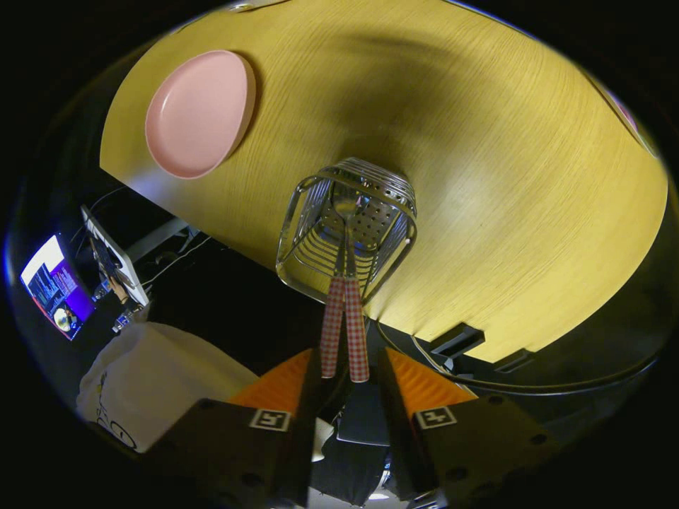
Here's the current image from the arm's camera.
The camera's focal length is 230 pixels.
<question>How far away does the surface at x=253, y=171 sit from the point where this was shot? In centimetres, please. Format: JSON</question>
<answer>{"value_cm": 23.1}</answer>
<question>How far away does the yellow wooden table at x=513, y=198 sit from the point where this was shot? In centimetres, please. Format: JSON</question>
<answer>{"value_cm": 16.6}</answer>
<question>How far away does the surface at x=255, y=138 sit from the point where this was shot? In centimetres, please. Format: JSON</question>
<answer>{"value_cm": 20.4}</answer>
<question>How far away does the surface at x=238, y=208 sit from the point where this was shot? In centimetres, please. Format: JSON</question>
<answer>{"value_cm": 27.3}</answer>
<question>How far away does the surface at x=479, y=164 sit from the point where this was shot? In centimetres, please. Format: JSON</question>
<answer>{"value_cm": 16.1}</answer>
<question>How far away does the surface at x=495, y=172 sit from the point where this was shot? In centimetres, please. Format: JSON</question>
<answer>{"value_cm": 15.9}</answer>
